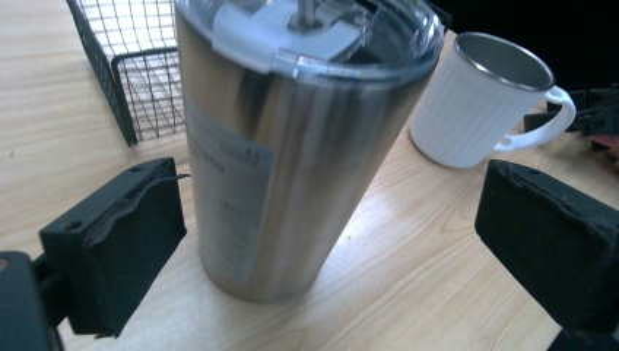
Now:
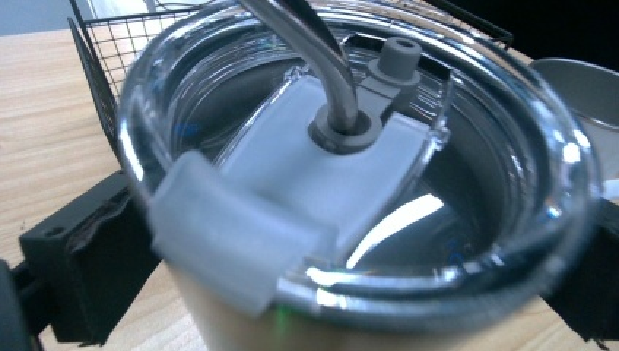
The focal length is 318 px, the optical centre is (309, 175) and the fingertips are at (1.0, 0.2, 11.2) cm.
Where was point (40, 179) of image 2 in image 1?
[22, 117]
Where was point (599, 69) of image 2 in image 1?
[506, 43]
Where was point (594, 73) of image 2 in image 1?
[505, 47]
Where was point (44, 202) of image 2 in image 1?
[30, 136]
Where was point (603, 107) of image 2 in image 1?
[510, 72]
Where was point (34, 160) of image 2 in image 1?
[14, 99]
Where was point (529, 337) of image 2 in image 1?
[445, 247]
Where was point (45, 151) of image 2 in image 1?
[26, 92]
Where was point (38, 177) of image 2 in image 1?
[21, 115]
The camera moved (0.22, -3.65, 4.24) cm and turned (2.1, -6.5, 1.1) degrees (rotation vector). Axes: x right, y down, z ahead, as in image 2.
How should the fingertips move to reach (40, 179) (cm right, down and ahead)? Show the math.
Same point in image 1: (22, 117)
Lens distortion: small
With the camera's turn undone = (22, 117) rotated by (-2.1, 6.5, -1.1) degrees = (82, 138)
Disparity in x = 82 - 40 = 42 px
Pixels from centre = 82 - 309 = -227 px
Depth = (focal length * move right - pixels from centre * move ahead) / disparity = (318 * 0.22 - (-227) * 4.24) / 42 = (69.96 - (-962.48)) / 42 = 1032.44 / 42 = 24.6 cm
Right of the camera: about -21.1 cm
Down from the camera: about 0.3 cm
From the fingertips = (right, down, depth) - fingertips = (-21.1, 0.3, 24.6) - (1.0, 0.2, 11.2) = (-22.1, 0.1, 13.4) cm
Would closing now pinch that exact spot? no
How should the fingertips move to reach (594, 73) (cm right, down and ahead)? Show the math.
Same point in image 1: (505, 47)
Lens distortion: small
With the camera's turn undone = (505, 47) rotated by (-2.1, 6.5, -1.1) degrees = (553, 46)
Disparity in x = 553 - 594 = -41 px
Pixels from centre = 553 - 309 = 244 px
Depth = (focal length * move right - pixels from centre * move ahead) / disparity = (318 * 0.22 - 244 * 4.24) / (-41) = (69.96 - 1034.56) / (-41) = -964.6 / (-41) = 23.5 cm
Right of the camera: about 21.3 cm
Down from the camera: about -7.6 cm
From the fingertips = (right, down, depth) - fingertips = (21.3, -7.6, 23.5) - (1.0, 0.2, 11.2) = (20.3, -7.8, 12.3) cm
Would closing now pinch that exact spot? no
